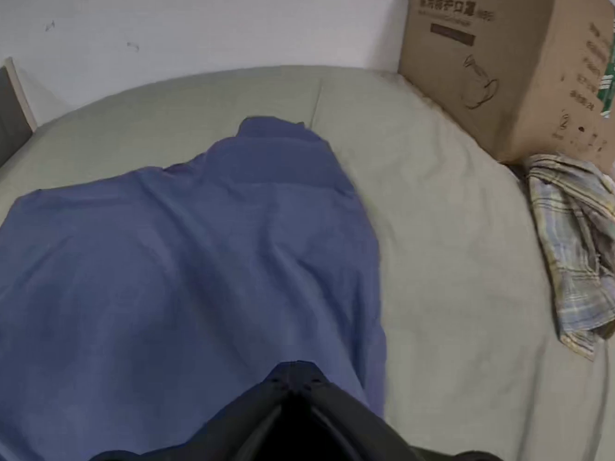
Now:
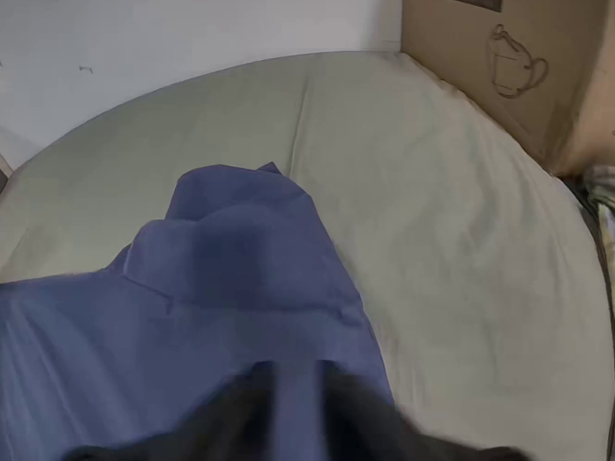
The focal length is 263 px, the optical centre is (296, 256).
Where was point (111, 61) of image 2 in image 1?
[157, 43]
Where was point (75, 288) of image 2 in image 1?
[150, 176]
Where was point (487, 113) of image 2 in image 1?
[455, 120]
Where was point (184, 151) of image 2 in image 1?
[231, 114]
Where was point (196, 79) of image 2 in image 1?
[229, 71]
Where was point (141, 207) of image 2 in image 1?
[201, 141]
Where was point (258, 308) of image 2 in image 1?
[295, 184]
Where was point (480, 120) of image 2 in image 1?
[446, 123]
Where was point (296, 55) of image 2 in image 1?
[312, 65]
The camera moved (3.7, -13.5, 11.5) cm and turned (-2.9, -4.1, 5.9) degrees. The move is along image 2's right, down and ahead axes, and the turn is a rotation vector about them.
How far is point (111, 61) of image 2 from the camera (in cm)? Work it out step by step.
Match in image 1: (157, 43)
Lens distortion: too large to triangulate
Depth by eye ≈ 49.1 cm
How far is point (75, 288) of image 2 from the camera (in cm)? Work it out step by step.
Match in image 1: (150, 176)
Lens distortion: too large to triangulate
Depth by eye ≈ 20.3 cm
